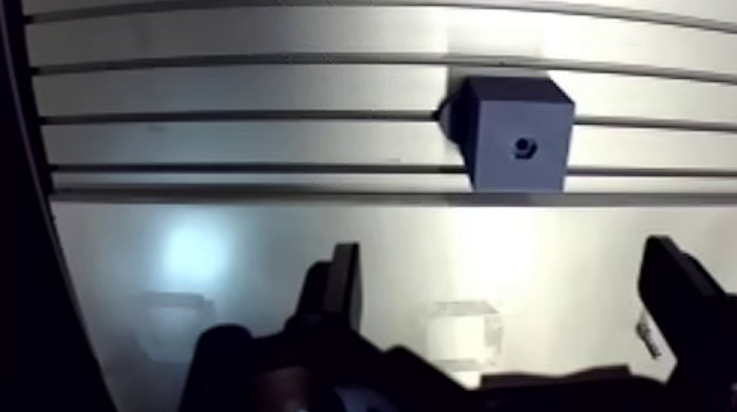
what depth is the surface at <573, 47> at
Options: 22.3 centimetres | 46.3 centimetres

46.3 centimetres

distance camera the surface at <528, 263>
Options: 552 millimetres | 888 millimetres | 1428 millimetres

552 millimetres

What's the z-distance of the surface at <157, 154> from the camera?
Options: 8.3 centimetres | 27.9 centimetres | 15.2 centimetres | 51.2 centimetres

51.2 centimetres

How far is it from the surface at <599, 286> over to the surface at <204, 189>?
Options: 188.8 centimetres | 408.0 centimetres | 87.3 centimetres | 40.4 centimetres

40.4 centimetres

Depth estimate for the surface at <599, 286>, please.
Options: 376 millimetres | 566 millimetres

566 millimetres

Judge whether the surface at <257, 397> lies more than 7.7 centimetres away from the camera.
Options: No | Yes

Yes

